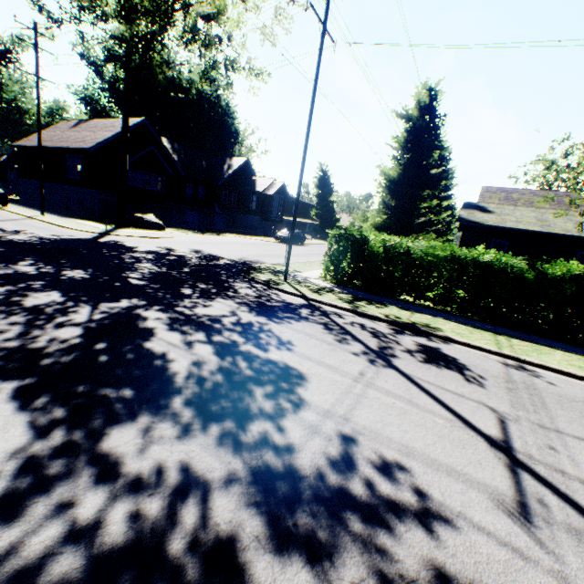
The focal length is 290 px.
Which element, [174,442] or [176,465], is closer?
[176,465]

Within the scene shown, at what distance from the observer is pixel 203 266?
40.9ft

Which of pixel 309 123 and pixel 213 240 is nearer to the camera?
pixel 309 123

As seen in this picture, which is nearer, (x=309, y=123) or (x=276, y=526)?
(x=276, y=526)

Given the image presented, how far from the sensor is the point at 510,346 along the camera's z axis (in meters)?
7.99

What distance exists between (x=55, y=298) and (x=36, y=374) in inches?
133

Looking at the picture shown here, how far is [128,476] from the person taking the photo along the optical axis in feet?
8.55

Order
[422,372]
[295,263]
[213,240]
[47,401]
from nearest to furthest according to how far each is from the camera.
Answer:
[47,401] → [422,372] → [295,263] → [213,240]

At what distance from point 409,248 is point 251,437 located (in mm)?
9853

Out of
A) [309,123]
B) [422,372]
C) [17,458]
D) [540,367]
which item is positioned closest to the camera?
[17,458]

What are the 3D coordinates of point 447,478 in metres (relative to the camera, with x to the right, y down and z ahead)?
(1.69, 2.03, 3.18)

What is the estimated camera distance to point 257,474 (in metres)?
2.84

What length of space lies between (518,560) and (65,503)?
3.72m

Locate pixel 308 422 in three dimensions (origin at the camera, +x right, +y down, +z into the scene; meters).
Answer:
(0.22, 1.66, 3.73)

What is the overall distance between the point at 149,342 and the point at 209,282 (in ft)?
16.4

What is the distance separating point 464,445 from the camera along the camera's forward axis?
12.3ft

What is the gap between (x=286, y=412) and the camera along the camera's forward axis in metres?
3.83

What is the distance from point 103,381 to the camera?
386 cm

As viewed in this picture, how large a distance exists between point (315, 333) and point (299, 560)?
484 centimetres

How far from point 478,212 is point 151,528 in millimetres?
28219

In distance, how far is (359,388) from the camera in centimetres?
474

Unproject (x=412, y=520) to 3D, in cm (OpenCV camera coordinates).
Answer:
(109, 206, 263)

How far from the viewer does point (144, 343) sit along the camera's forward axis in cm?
509
